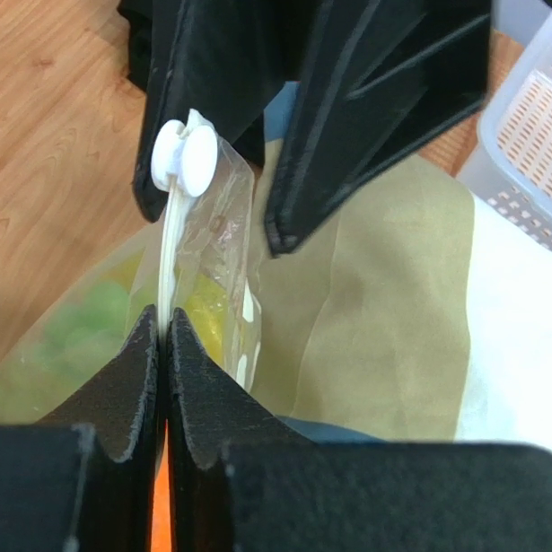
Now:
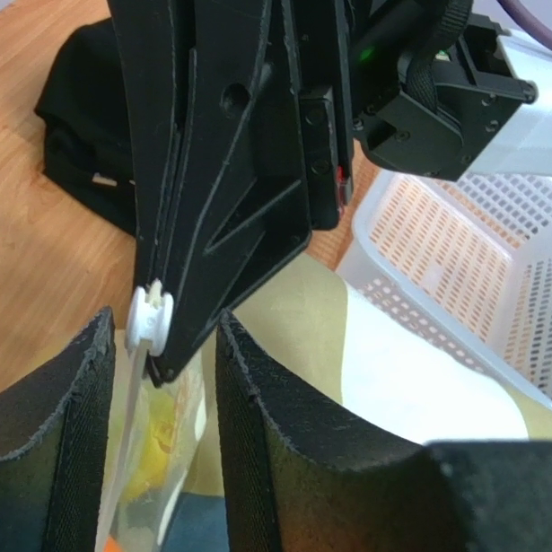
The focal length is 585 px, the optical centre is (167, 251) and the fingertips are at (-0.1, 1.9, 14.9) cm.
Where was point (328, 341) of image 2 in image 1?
[452, 257]
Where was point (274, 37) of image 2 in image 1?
out of view
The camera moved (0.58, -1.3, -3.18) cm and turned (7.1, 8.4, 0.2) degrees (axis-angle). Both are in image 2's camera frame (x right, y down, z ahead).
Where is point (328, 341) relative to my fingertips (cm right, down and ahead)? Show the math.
In image 1: (452, 257)
Lens distortion: small
With the camera's turn undone = (452, 257) rotated by (-7.1, -8.4, -0.2) degrees = (354, 327)
Parallax in x = 354 - 328 = 26 px
Pixels from centre = 354 - 167 = 187 px
Depth = (focal length · move right - pixels from centre · move ahead) / parallax = (585 · 0.58 - 187 · (-3.18)) / 26 = (339.3 - (-594.66)) / 26 = 933.96 / 26 = 35.9 cm
Right of the camera = (x - centre x) · depth / focal length = (328 - 167) · 35.9 / 585 = 9.9 cm
Down from the camera = (y - centre y) · depth / focal length = (341 - 251) · 35.9 / 585 = 5.5 cm
Offset = (right, down, depth) - fingertips = (9.9, 5.5, 35.9) - (-0.1, 1.9, 14.9) = (10.0, 3.6, 21.0) cm
Between the fingers? no
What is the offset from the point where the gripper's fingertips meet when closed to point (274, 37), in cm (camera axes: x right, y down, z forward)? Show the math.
In image 1: out of view, so can't triangulate
Estimated depth ≈ 17.0 cm
Right of the camera = (x - centre x) · depth / focal length = (274 - 167) · 17.0 / 585 = 3.1 cm
Down from the camera = (y - centre y) · depth / focal length = (37 - 251) · 17.0 / 585 = -6.2 cm
Offset = (right, down, depth) - fingertips = (3.1, -6.2, 17.0) - (-0.1, 1.9, 14.9) = (3.2, -8.1, 2.1) cm
Between the fingers? no
